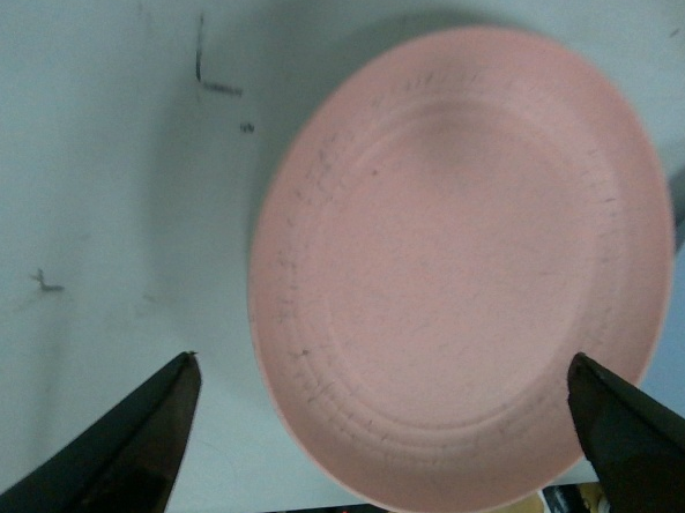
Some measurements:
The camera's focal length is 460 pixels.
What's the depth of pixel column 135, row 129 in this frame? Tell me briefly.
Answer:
Pixel column 135, row 129 lies at roughly 19.1 cm from the camera.
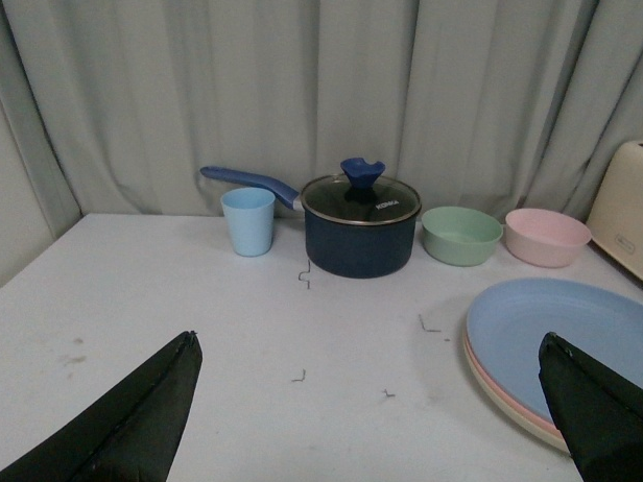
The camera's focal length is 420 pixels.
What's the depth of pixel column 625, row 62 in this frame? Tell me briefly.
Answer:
Pixel column 625, row 62 lies at roughly 55.2 cm from the camera.
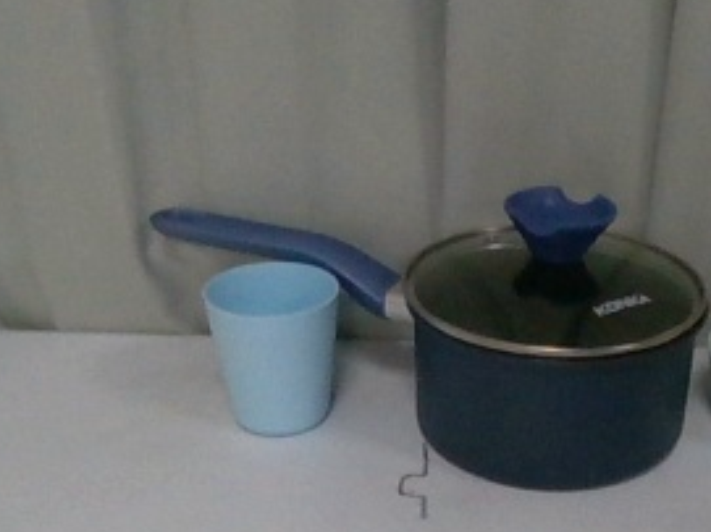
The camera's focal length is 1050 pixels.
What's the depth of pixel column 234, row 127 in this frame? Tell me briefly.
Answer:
Pixel column 234, row 127 lies at roughly 64.4 cm from the camera.
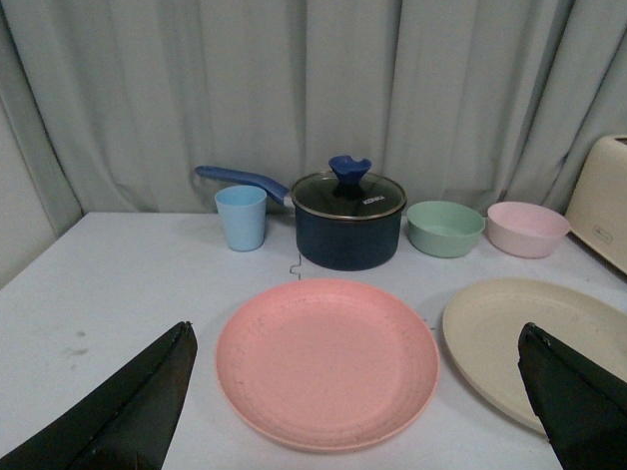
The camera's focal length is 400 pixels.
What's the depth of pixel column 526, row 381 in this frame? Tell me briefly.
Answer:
Pixel column 526, row 381 lies at roughly 9.6 cm from the camera.
